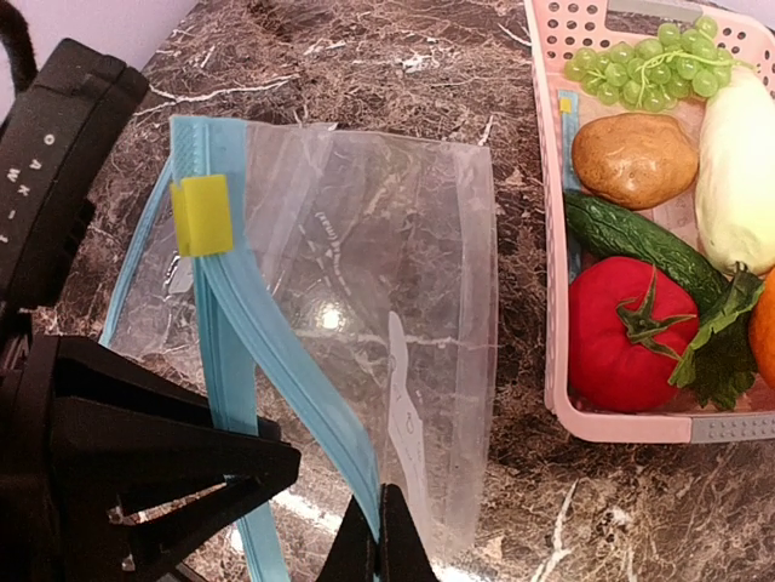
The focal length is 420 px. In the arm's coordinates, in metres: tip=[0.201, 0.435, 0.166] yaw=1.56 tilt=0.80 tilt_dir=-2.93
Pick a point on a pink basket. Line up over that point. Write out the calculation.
Pink basket: at (563, 24)
Going straight down, the gripper lands at: (436, 459)
Offset right in the picture ≈ 0.124 m
Offset up in the picture ≈ 0.289 m
Picture right, in the arm's axes = (cos(yaw), sin(yaw)) = (cos(1.56), sin(1.56)) = (0.011, 1.000)
Picture up, in the arm's axes = (-sin(yaw), cos(yaw)) = (-1.000, 0.011)
Move = offset right × picture right + offset up × picture up = 0.124 × (0.011, 1.000) + 0.289 × (-1.000, 0.011) = (-0.288, 0.127) m
New position = tip + move = (0.201, 0.435) + (-0.288, 0.127) = (-0.087, 0.562) m
Distance to move = √((-0.288)² + 0.127²) = 0.315 m
Lined up before the move (within 0.02 m)? 0.315 ≥ 0.02, so no
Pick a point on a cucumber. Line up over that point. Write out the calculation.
Cucumber: at (607, 229)
Going straight down, the gripper lands at: (436, 459)
Offset right in the picture ≈ 0.112 m
Offset up in the picture ≈ 0.123 m
Picture right, in the arm's axes = (cos(yaw), sin(yaw)) = (cos(1.56), sin(1.56)) = (0.011, 1.000)
Picture up, in the arm's axes = (-sin(yaw), cos(yaw)) = (-1.000, 0.011)
Move = offset right × picture right + offset up × picture up = 0.112 × (0.011, 1.000) + 0.123 × (-1.000, 0.011) = (-0.122, 0.113) m
New position = tip + move = (0.201, 0.435) + (-0.122, 0.113) = (0.079, 0.548) m
Distance to move = √((-0.122)² + 0.113²) = 0.166 m
Lined up before the move (within 0.02 m)? 0.166 ≥ 0.02, so no
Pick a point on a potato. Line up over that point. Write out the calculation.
Potato: at (636, 160)
Going straight down, the gripper lands at: (436, 459)
Offset right in the picture ≈ 0.135 m
Offset up in the picture ≈ 0.158 m
Picture right, in the arm's axes = (cos(yaw), sin(yaw)) = (cos(1.56), sin(1.56)) = (0.011, 1.000)
Picture up, in the arm's axes = (-sin(yaw), cos(yaw)) = (-1.000, 0.011)
Move = offset right × picture right + offset up × picture up = 0.135 × (0.011, 1.000) + 0.158 × (-1.000, 0.011) = (-0.157, 0.137) m
New position = tip + move = (0.201, 0.435) + (-0.157, 0.137) = (0.044, 0.572) m
Distance to move = √((-0.157)² + 0.137²) = 0.208 m
Lined up before the move (within 0.02 m)? 0.208 ≥ 0.02, so no
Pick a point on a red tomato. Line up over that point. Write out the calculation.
Red tomato: at (625, 348)
Going straight down, the gripper lands at: (436, 459)
Offset right in the picture ≈ 0.096 m
Offset up in the picture ≈ 0.048 m
Picture right, in the arm's axes = (cos(yaw), sin(yaw)) = (cos(1.56), sin(1.56)) = (0.011, 1.000)
Picture up, in the arm's axes = (-sin(yaw), cos(yaw)) = (-1.000, 0.011)
Move = offset right × picture right + offset up × picture up = 0.096 × (0.011, 1.000) + 0.048 × (-1.000, 0.011) = (-0.047, 0.097) m
New position = tip + move = (0.201, 0.435) + (-0.047, 0.097) = (0.154, 0.532) m
Distance to move = √((-0.047)² + 0.097²) = 0.108 m
Lined up before the move (within 0.02 m)? 0.108 ≥ 0.02, so no
